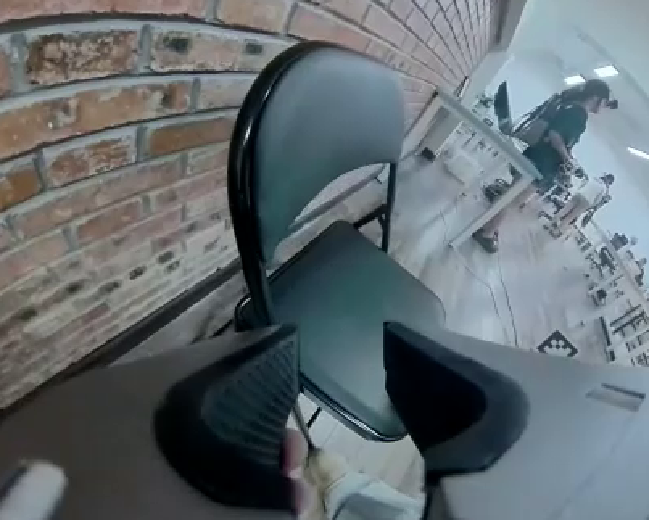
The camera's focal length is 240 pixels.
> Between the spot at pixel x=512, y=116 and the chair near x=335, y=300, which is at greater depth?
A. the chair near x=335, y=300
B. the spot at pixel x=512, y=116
B.
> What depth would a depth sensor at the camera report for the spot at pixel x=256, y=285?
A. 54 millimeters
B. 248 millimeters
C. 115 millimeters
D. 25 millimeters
B.
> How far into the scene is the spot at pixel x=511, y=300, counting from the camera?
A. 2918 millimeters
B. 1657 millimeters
B.
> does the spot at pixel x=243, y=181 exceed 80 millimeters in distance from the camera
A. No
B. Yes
B.
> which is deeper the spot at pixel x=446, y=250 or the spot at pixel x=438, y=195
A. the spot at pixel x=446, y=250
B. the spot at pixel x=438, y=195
B.
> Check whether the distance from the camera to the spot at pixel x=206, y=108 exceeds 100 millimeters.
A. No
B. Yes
B.
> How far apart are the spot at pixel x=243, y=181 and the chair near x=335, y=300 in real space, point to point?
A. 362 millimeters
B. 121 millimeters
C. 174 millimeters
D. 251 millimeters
A.
